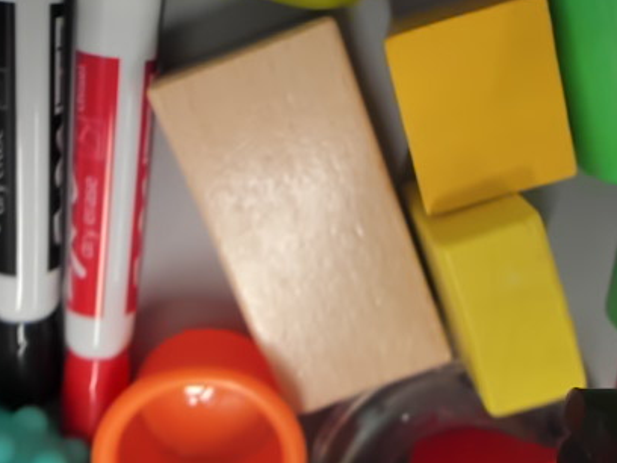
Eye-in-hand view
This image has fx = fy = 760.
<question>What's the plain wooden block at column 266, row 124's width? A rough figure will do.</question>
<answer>4 cm.</answer>
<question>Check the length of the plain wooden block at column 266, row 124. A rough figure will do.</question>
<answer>9 cm.</answer>
